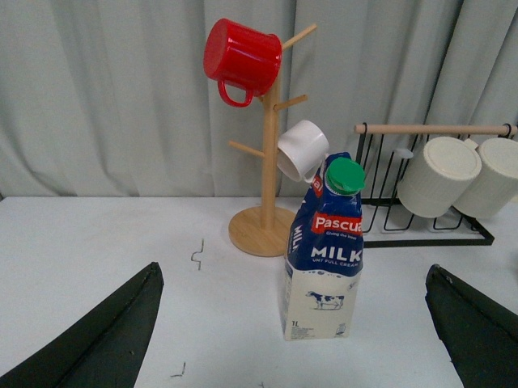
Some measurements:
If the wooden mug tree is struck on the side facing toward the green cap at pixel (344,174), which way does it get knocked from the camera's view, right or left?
left
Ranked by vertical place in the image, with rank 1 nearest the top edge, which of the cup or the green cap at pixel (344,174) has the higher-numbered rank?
the green cap
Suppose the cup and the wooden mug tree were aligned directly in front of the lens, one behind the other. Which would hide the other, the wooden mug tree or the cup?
the cup
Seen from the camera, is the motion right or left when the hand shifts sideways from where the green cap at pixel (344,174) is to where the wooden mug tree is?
left
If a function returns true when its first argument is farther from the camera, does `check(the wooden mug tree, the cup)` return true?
yes
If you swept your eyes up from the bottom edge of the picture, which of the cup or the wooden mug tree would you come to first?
the wooden mug tree
